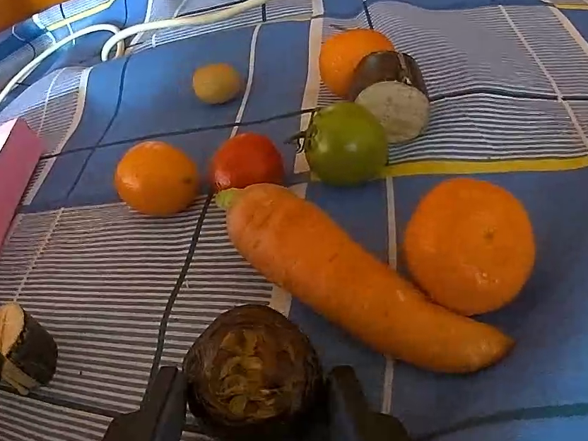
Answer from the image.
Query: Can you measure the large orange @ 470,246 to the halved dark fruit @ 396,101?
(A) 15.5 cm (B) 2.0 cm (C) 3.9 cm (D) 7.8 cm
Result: D
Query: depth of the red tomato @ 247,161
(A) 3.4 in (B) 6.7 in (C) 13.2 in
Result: B
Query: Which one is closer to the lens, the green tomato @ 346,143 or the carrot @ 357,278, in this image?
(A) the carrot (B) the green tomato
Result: A
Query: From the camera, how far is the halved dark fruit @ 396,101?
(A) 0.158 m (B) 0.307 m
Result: A
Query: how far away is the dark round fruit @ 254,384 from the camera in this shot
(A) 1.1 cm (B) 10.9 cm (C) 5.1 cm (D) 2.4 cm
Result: B
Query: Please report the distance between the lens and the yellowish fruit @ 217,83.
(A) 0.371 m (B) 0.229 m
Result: B
